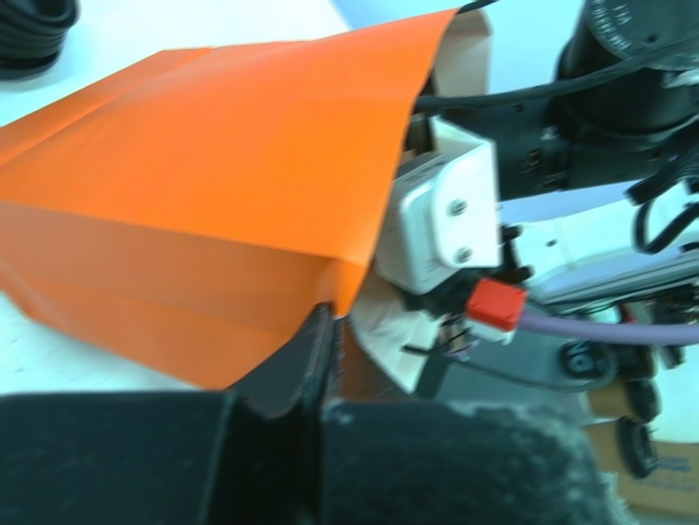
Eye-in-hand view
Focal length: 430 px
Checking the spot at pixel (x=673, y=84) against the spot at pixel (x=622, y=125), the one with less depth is the spot at pixel (x=673, y=84).
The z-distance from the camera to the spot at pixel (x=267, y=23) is 55.2 cm.
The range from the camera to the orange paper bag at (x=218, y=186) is 16.0 cm.
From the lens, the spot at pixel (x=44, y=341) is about 29.5 cm away.
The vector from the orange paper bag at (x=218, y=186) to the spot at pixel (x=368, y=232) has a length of 6.4 cm.
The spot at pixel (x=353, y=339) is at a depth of 10.9 cm.
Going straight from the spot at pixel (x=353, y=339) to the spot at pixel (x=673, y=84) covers 14.5 cm.
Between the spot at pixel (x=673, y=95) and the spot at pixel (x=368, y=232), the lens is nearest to the spot at pixel (x=368, y=232).
